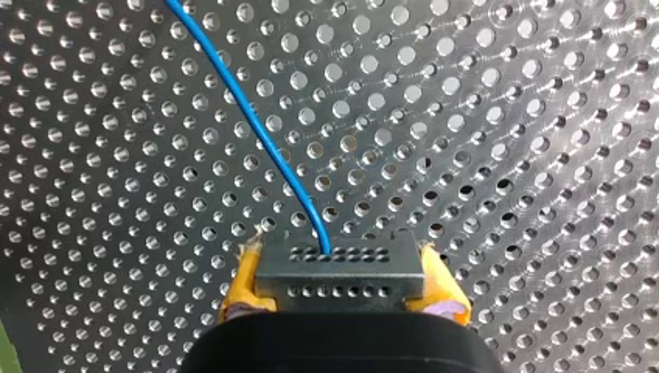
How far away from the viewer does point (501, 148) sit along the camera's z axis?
0.840ft

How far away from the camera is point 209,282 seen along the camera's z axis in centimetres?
31.0

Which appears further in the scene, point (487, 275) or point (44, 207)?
point (44, 207)

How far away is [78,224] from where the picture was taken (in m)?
0.31

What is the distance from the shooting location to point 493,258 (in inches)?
10.80

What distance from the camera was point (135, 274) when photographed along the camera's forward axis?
320 millimetres

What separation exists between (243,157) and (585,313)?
0.726 feet

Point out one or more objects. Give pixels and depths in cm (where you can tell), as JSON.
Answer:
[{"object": "blue cable", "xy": [257, 126]}, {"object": "dark grey connector", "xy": [342, 269], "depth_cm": 11.4}]

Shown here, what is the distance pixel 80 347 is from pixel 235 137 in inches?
8.09

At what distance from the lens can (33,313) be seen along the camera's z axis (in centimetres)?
34.1

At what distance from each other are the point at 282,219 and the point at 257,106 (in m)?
0.07

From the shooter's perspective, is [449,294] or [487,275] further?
[487,275]

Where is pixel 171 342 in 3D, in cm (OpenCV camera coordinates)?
(-11.2, 10.0, 33.0)

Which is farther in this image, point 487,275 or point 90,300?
point 90,300

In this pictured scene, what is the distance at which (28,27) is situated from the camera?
0.27 meters

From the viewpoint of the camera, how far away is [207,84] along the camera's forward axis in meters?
0.27

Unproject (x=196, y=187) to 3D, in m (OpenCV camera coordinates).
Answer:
(-0.083, -0.008, 0.289)

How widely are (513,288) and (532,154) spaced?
81mm
